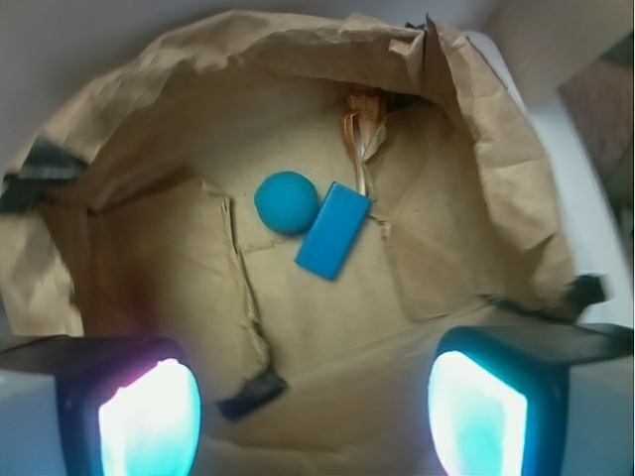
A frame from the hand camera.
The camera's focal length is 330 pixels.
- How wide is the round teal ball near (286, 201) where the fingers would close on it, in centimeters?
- Close to 4.2 cm.
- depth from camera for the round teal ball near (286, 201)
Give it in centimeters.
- Around 21.3 cm.
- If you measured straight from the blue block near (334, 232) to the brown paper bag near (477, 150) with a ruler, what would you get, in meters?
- Straight line: 0.103 m.
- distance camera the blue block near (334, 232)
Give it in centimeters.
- I'd say 21.9 cm.
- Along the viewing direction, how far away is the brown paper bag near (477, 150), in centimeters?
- Looks like 13.8 cm.
